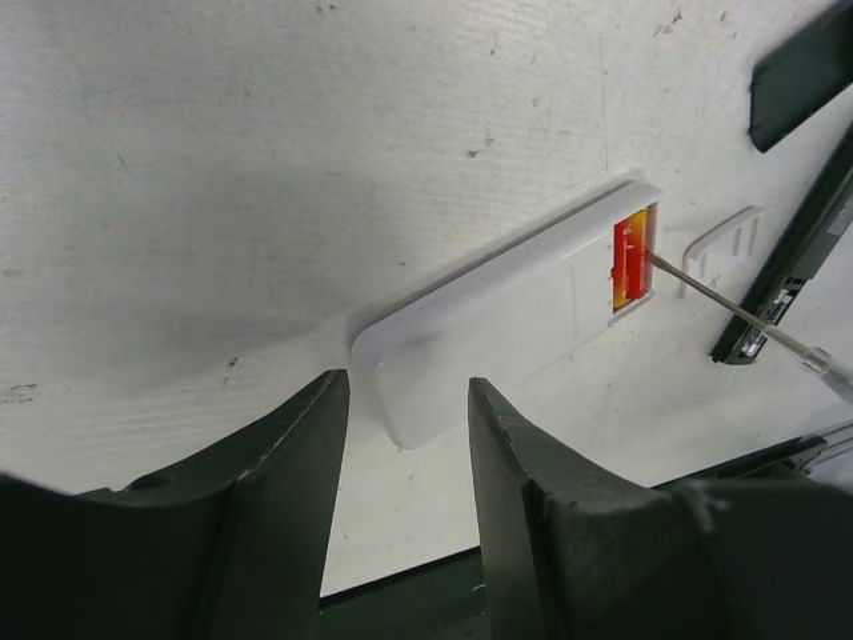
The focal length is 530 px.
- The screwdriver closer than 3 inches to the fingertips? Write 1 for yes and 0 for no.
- 0
